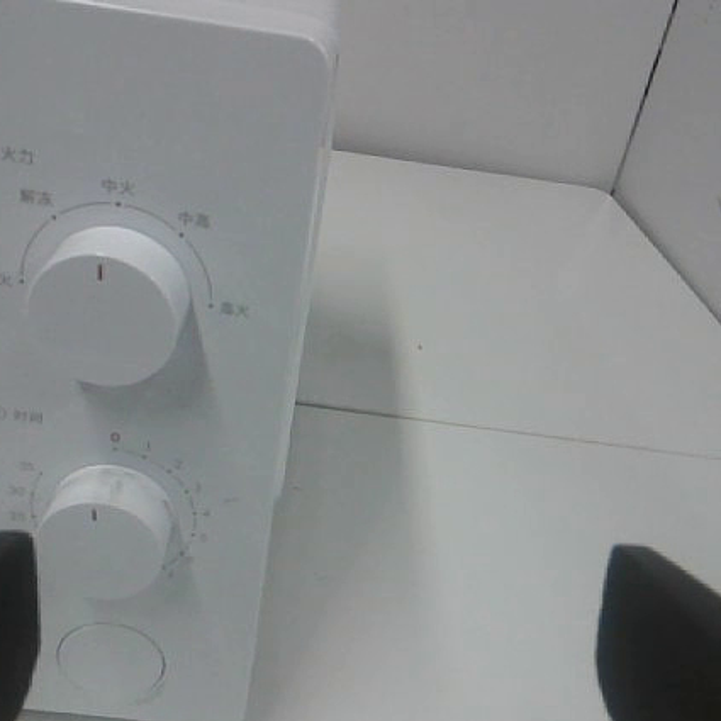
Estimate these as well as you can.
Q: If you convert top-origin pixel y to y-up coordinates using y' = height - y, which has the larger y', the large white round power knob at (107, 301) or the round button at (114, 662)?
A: the large white round power knob
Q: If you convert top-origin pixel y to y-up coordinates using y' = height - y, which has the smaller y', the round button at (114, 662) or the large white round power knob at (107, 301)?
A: the round button
